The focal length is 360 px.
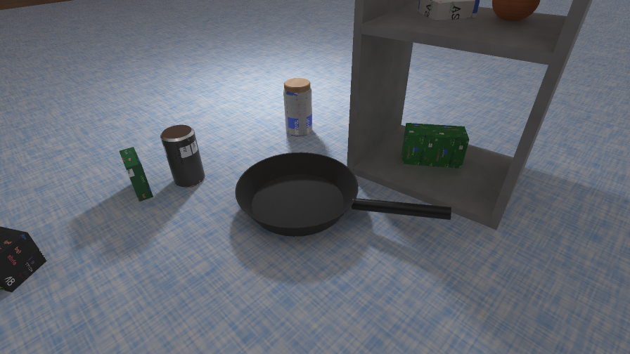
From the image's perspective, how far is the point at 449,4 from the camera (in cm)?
61.1

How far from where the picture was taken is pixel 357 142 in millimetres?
764

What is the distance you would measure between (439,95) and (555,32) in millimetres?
595

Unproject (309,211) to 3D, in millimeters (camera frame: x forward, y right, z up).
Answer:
(697, -12, -67)

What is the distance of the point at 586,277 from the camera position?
1.858ft

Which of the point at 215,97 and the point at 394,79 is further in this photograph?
the point at 215,97

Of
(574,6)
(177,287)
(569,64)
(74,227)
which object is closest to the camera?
(574,6)

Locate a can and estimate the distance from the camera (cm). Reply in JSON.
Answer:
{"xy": [183, 155], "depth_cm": 71.8}

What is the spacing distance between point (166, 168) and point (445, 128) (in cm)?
63.7

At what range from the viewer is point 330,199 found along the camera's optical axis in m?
0.725

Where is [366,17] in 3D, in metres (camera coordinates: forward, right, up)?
(0.618, 0.090, 0.277)

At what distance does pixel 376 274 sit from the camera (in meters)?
0.576

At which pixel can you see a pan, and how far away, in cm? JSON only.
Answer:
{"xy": [311, 194], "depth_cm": 73.7}

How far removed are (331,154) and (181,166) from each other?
0.344 metres

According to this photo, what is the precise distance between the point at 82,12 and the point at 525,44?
8.583 ft

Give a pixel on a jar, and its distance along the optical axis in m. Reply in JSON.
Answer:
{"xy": [298, 107], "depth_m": 0.885}

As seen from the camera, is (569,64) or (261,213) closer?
(261,213)

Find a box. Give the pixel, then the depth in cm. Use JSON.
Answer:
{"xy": [136, 173], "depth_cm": 69.9}

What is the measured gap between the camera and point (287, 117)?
0.914 m

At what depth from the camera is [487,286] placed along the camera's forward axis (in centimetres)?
55.6

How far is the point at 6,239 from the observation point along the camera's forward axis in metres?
0.554
